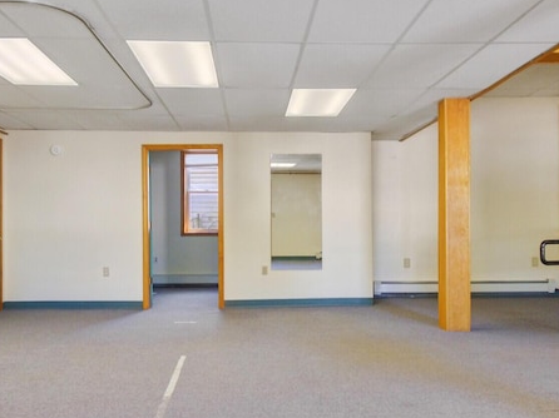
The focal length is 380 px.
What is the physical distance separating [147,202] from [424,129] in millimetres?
4264

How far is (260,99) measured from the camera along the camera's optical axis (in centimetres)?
407

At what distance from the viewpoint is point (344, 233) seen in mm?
5607

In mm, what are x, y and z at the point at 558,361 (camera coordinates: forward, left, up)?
(3339, -2266, -1249)

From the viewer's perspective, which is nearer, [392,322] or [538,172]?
[392,322]

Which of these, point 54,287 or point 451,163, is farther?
point 54,287

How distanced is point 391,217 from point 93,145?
4.62 meters

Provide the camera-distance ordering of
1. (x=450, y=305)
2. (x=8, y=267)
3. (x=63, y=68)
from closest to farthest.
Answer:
(x=63, y=68)
(x=450, y=305)
(x=8, y=267)

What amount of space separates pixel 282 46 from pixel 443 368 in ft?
9.12

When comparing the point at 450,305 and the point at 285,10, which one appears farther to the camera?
the point at 450,305

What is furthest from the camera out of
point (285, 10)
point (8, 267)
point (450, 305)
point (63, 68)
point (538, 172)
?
point (538, 172)

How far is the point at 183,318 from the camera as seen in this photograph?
4664 millimetres

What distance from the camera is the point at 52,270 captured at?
508 centimetres

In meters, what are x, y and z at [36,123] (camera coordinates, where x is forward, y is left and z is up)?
(4.77, 3.18, 1.12)

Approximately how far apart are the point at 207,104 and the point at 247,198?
1645 millimetres

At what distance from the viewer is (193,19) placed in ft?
8.08

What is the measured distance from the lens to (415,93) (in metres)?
4.06

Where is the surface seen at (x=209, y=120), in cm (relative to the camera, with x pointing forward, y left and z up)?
(483, 90, 112)

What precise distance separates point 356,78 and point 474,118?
3.50 m

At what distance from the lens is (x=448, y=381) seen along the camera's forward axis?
9.42 feet

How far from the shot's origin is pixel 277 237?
789 cm

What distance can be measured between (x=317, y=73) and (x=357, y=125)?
2.00m

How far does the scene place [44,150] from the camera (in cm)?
513
